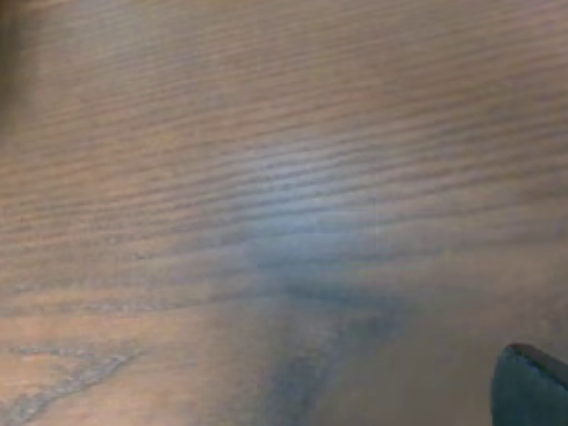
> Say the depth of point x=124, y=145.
I'd say 23.5 centimetres.
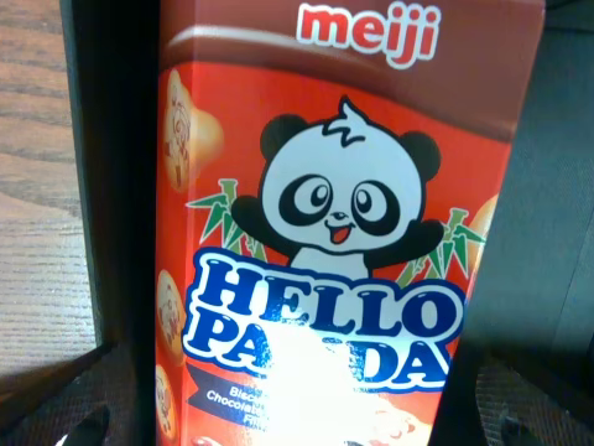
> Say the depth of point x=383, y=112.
I'd say 6.9 centimetres.
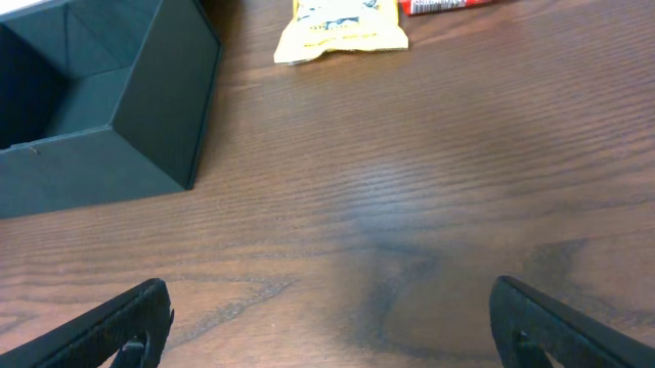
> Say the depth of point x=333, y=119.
I'd say 25.5 centimetres.
